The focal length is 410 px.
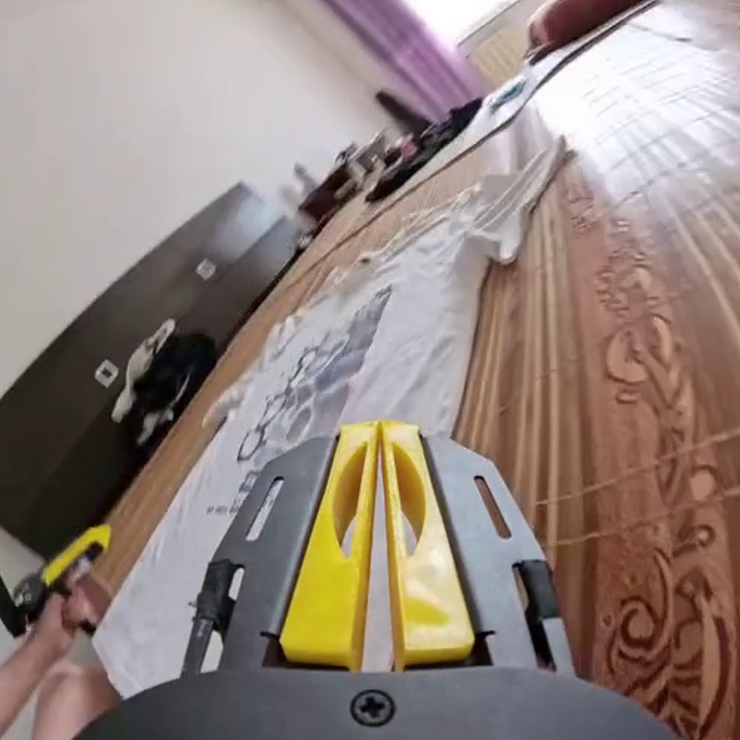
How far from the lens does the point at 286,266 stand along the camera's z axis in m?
2.40

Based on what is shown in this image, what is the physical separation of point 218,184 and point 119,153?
2.166ft

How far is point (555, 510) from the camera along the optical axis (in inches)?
6.90

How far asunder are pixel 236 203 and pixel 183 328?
98.9 cm

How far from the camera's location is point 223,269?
216.7 cm

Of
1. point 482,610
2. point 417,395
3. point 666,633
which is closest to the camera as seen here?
point 482,610

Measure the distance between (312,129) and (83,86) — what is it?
6.081ft

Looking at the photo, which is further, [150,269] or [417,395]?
[150,269]

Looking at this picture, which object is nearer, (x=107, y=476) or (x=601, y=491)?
(x=601, y=491)

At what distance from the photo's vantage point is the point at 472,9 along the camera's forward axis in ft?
10.18

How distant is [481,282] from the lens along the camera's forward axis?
0.41 metres

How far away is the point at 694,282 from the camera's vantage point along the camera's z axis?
0.534ft

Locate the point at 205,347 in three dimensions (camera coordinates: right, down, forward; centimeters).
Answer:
(-59.1, -8.1, 142.9)

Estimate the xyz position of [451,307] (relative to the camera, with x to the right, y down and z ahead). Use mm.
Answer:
(85, -65, 426)

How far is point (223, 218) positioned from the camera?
229.8cm

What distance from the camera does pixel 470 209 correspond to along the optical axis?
1.896 ft

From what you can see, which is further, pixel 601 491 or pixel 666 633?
pixel 601 491

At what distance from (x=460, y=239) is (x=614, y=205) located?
287 mm

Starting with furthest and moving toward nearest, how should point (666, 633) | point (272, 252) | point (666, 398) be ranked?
1. point (272, 252)
2. point (666, 398)
3. point (666, 633)

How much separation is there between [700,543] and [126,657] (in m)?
0.60

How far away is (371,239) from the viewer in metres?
0.94

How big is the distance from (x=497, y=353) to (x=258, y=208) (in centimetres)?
254.3

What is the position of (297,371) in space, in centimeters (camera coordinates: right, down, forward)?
(-11.8, 0.2, 66.8)
